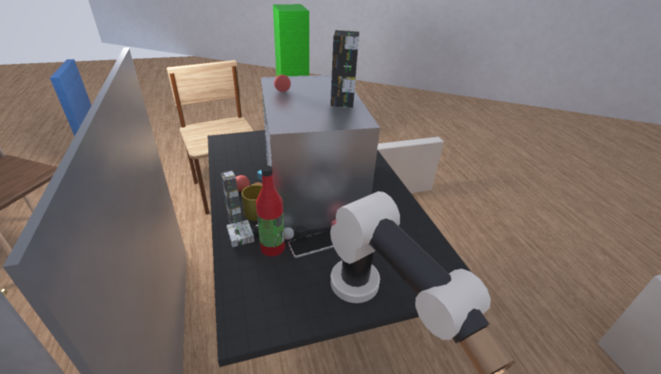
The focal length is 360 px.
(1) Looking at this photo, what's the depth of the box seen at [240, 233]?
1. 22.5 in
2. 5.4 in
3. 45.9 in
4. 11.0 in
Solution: 3
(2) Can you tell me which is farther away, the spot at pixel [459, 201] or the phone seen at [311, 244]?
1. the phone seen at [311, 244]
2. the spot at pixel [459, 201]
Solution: 2
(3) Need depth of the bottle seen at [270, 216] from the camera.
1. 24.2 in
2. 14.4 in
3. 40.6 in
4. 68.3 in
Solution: 3
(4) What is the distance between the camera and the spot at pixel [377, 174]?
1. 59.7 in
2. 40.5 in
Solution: 1
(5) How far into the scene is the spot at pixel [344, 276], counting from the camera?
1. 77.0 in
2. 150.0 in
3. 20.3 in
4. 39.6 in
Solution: 4
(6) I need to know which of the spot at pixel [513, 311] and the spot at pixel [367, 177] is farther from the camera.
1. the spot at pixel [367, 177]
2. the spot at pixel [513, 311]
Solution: 2
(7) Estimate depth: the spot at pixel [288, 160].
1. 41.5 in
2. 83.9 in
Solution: 1
